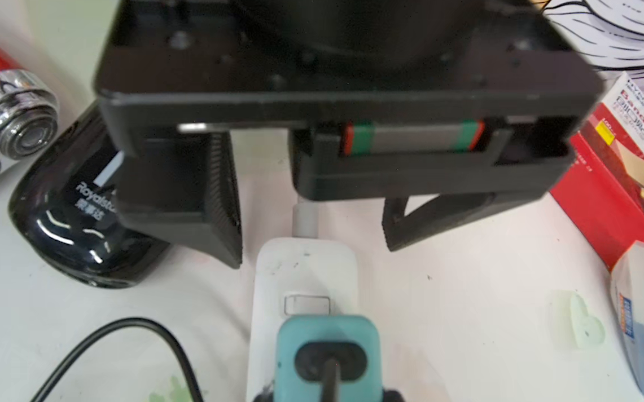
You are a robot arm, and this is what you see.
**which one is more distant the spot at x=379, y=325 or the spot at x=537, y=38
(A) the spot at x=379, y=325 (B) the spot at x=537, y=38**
A

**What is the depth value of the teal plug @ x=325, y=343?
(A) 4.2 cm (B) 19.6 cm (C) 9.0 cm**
C

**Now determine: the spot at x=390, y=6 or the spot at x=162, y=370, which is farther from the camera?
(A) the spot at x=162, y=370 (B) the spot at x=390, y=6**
A

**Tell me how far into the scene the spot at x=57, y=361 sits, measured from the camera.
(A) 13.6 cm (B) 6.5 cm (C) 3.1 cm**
A

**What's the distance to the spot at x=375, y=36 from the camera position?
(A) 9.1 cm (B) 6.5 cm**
B

